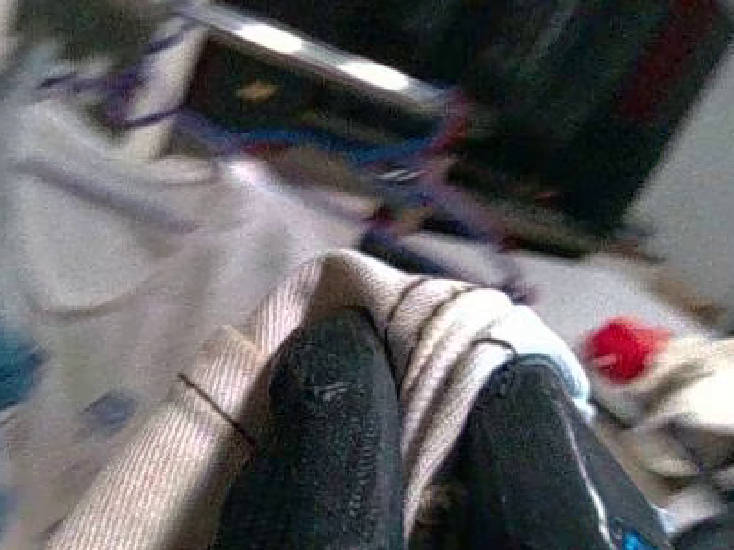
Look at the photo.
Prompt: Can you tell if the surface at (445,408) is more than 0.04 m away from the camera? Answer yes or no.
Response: Yes

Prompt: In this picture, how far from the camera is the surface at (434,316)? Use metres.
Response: 0.086 m

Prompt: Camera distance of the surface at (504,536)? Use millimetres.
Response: 63 mm

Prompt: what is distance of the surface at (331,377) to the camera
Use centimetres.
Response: 7.6 cm

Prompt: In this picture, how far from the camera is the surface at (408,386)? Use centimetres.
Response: 8.1 cm

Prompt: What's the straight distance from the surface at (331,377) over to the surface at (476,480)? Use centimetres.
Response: 1.7 cm

